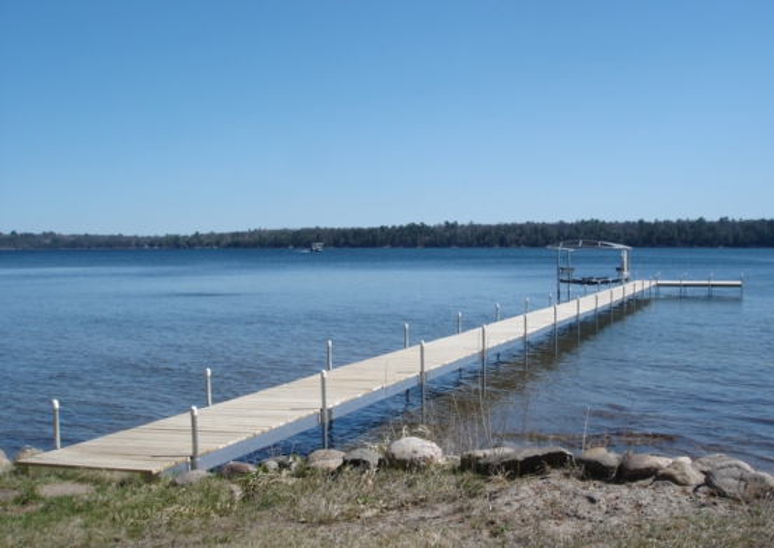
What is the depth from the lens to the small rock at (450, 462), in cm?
960.2
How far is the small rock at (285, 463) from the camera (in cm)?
994.1
